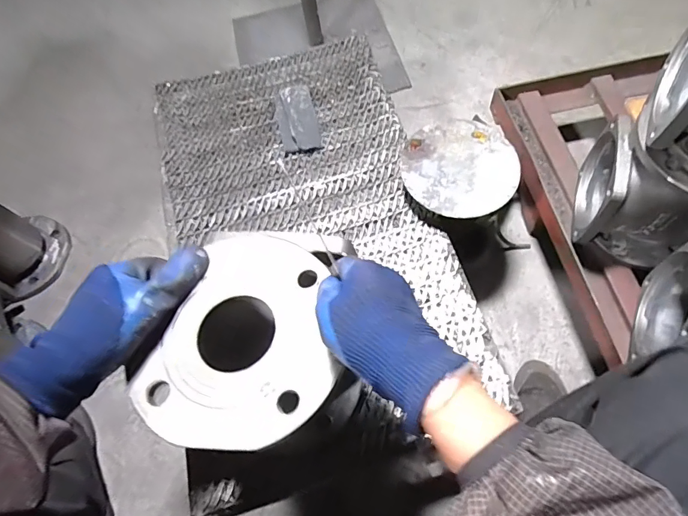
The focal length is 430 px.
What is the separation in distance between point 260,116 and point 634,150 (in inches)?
22.08

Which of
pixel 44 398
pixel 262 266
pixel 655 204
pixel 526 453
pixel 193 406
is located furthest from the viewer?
pixel 655 204

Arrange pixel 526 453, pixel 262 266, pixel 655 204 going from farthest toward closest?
pixel 655 204 > pixel 262 266 > pixel 526 453

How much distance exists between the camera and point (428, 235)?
0.600 m

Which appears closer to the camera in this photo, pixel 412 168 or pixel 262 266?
pixel 262 266

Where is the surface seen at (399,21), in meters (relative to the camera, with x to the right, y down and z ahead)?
(0.146, -0.605, 1.084)

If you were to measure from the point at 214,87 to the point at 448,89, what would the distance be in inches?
20.23

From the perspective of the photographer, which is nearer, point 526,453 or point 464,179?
point 526,453

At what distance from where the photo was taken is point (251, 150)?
69.9cm

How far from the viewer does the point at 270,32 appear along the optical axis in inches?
42.33

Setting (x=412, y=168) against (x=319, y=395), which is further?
(x=412, y=168)

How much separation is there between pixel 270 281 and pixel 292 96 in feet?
1.455

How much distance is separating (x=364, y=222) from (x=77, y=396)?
0.402 m

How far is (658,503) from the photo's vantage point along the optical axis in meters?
0.184

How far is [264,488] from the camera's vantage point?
0.492 m

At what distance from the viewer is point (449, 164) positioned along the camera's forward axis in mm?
594

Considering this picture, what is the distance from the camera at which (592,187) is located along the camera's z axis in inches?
25.56

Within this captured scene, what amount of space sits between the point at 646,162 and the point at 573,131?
46.5 centimetres

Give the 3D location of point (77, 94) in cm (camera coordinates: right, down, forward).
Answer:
(-60.7, -37.6, 104.6)

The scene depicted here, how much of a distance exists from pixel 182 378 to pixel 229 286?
0.268ft

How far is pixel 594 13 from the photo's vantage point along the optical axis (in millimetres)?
1025

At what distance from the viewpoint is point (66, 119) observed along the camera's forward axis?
1.004m

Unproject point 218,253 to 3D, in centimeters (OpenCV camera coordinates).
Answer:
(-11.1, -0.4, 39.6)
